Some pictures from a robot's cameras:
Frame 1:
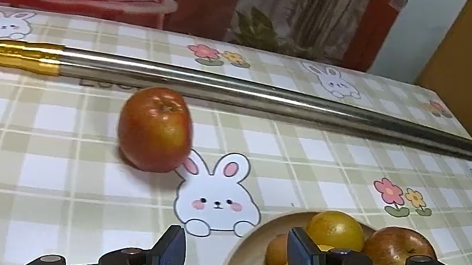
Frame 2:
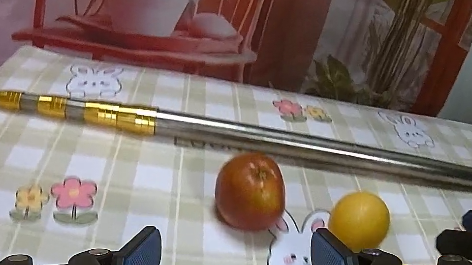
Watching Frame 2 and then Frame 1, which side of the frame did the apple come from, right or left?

right

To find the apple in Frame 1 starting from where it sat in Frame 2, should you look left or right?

left

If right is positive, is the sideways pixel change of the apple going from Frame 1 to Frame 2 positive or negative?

positive

